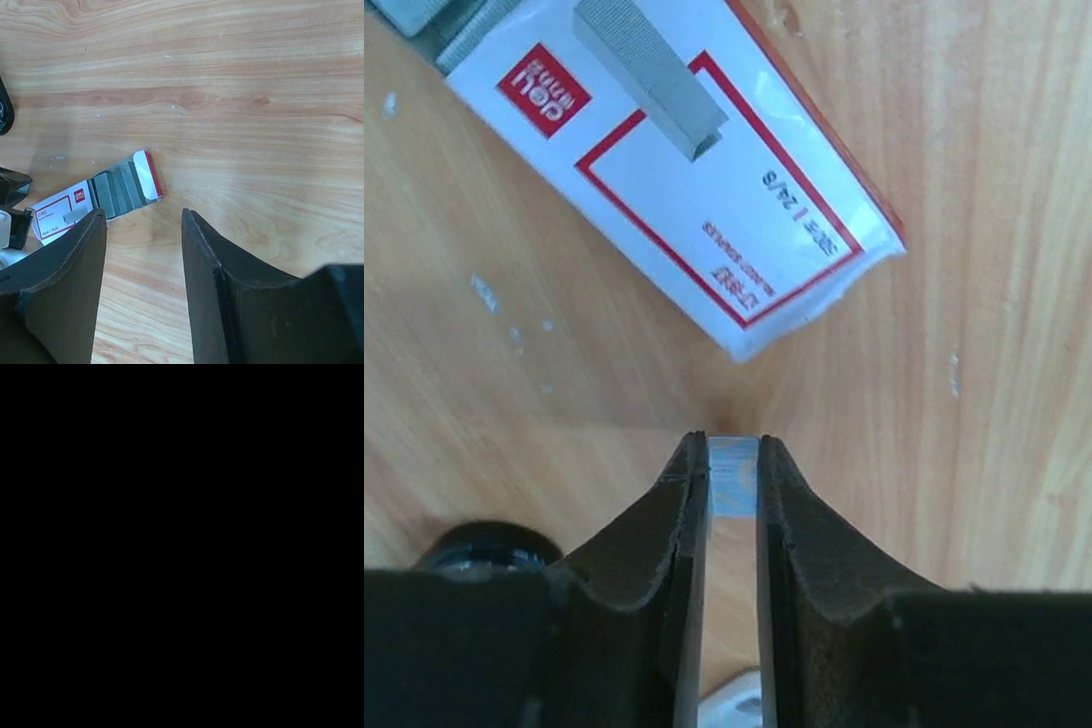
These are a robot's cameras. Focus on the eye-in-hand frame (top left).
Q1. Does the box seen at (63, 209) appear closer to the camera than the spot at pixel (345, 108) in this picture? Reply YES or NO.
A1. NO

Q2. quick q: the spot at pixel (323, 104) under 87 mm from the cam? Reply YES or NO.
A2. NO

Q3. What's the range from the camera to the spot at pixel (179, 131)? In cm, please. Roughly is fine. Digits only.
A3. 24

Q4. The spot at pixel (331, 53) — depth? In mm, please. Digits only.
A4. 208

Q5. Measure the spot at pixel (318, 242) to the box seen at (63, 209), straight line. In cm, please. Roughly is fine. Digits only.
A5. 19

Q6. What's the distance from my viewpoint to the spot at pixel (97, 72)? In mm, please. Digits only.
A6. 275

